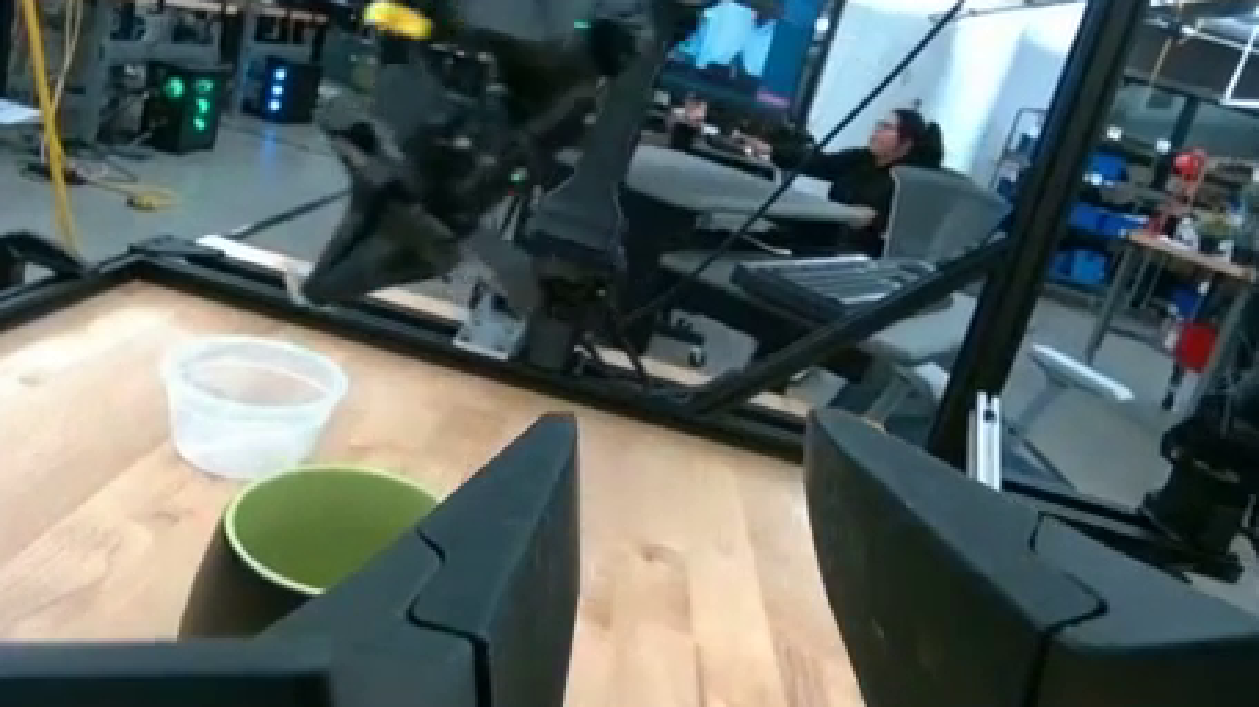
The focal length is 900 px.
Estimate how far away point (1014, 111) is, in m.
4.178
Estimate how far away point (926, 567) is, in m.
0.074
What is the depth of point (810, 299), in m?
1.007
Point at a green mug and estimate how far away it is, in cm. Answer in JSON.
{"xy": [310, 523], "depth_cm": 34.4}
